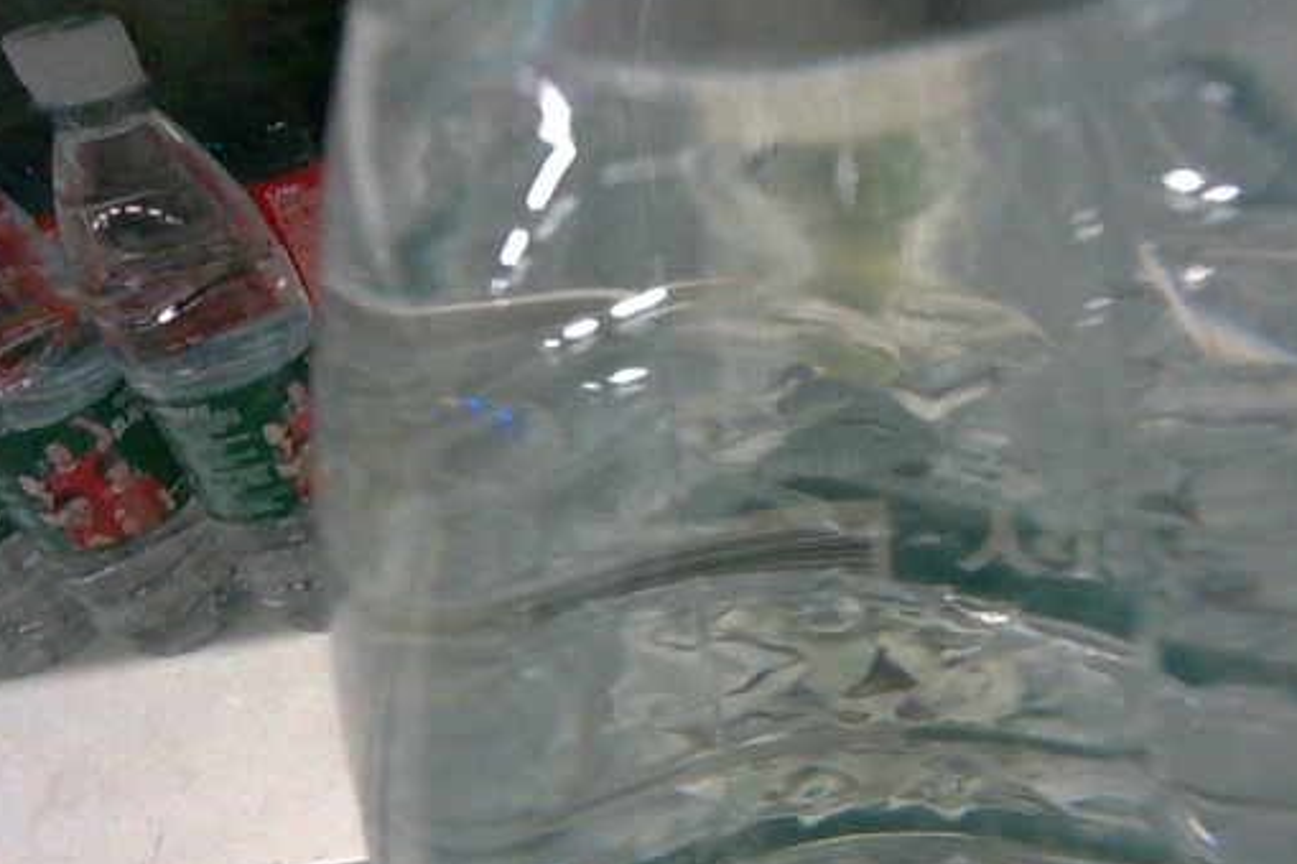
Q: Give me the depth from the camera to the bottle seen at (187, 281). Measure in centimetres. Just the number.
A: 32.0
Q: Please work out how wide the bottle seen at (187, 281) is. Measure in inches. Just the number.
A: 2.4
